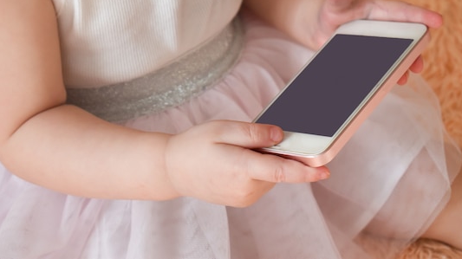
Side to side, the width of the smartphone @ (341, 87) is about 5.2 centimeters.
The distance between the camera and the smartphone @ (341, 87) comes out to 71.9 centimeters.
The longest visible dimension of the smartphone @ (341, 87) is 12.3 centimeters.
